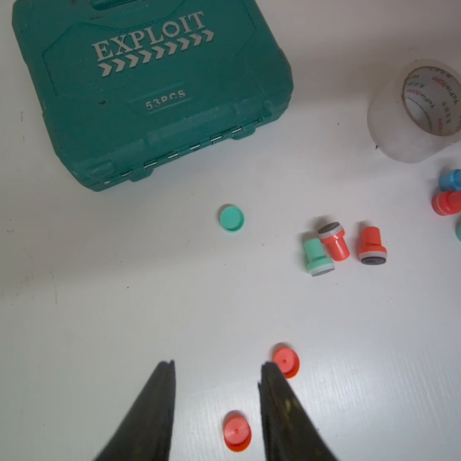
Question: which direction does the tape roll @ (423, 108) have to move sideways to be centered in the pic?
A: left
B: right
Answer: A

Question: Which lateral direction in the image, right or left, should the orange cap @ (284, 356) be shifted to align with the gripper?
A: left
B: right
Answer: A

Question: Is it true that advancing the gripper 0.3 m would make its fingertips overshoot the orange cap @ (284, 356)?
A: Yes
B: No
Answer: A

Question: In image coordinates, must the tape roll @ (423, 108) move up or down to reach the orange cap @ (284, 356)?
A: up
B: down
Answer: B

